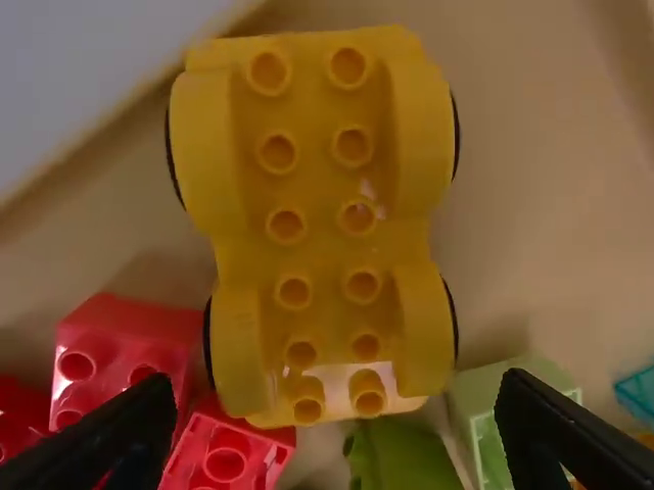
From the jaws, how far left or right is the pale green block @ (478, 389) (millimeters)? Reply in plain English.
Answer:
The side offset from the fingertips to the pale green block @ (478, 389) works out to 43mm to the right.
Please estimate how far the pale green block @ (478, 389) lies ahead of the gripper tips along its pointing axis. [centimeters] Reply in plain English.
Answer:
Along where the gripper points, the separation between its tips and the pale green block @ (478, 389) is 1.9cm.
